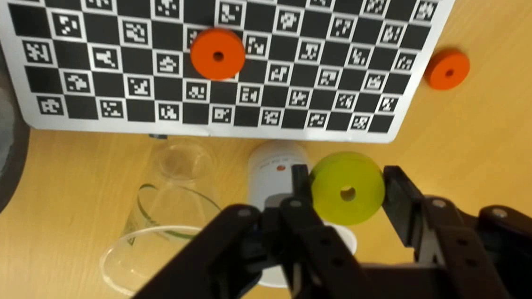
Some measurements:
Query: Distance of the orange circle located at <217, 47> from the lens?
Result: 0.229 m
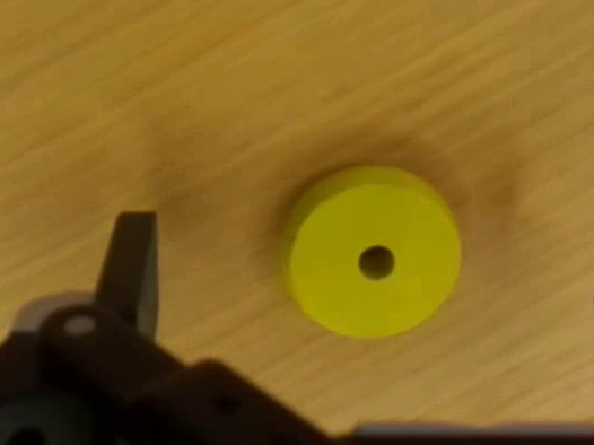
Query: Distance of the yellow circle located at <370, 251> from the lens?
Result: 0.167 m
